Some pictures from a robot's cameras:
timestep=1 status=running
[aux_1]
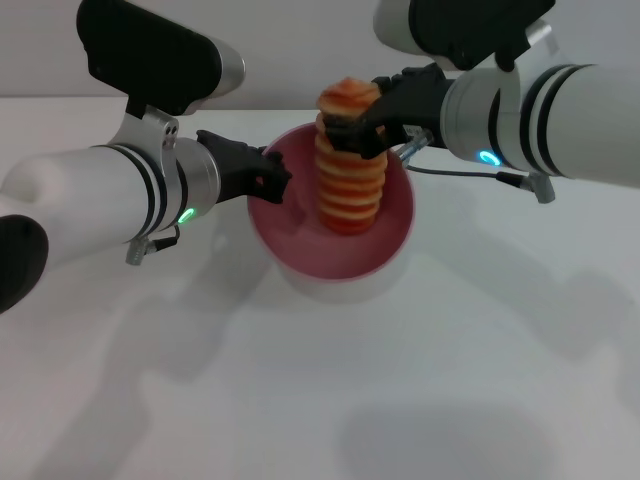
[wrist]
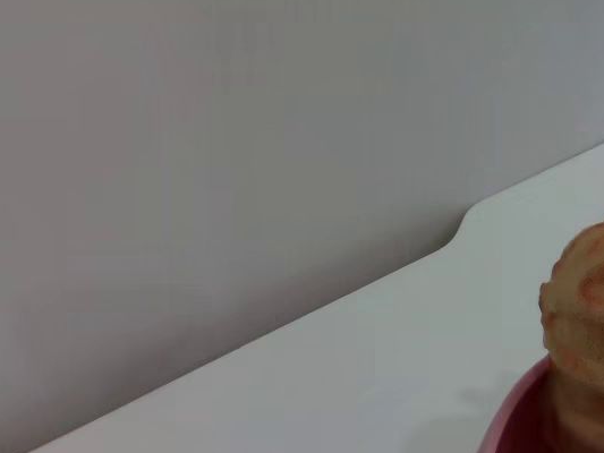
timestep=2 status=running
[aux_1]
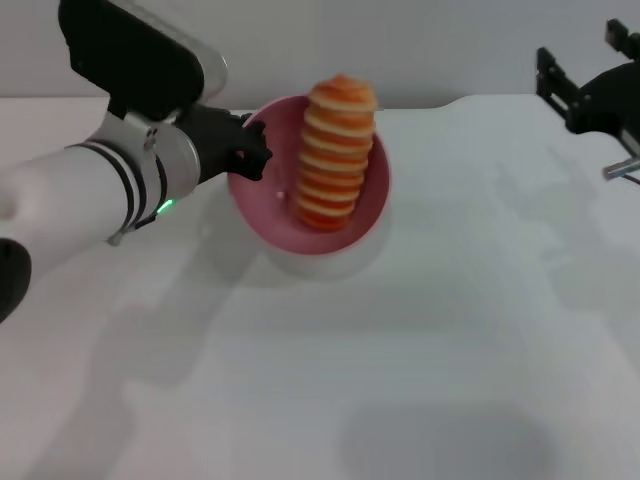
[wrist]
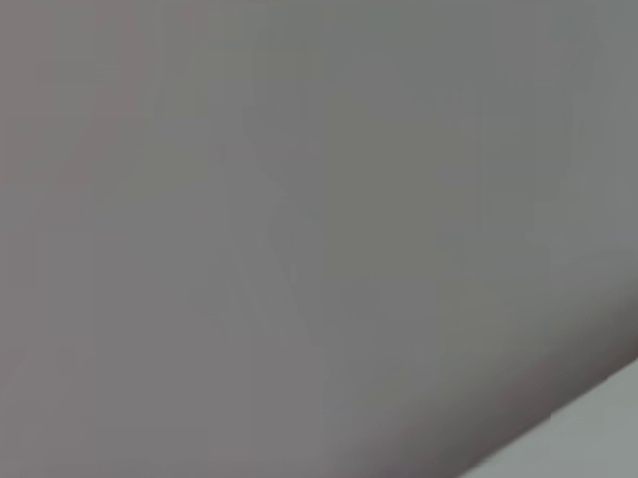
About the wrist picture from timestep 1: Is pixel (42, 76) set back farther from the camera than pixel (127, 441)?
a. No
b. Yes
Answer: a.
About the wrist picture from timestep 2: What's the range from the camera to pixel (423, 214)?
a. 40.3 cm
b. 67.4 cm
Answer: a.
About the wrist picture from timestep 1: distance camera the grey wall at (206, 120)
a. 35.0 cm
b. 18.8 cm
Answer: a.
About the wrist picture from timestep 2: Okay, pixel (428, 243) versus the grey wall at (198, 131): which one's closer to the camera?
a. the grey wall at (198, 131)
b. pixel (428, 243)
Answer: a.
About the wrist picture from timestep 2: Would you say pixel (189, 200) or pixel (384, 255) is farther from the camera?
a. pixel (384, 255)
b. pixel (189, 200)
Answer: a.
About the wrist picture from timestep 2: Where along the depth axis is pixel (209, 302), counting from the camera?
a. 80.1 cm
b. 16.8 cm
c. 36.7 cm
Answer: c.
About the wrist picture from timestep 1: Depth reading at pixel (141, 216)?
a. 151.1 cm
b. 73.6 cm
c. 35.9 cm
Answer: c.
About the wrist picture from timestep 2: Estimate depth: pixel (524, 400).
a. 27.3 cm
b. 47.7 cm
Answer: b.
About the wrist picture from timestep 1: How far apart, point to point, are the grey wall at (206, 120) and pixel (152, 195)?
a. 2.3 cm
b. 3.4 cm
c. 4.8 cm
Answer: c.
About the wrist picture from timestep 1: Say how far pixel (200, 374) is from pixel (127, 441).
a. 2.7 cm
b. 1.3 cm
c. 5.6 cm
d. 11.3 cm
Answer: c.
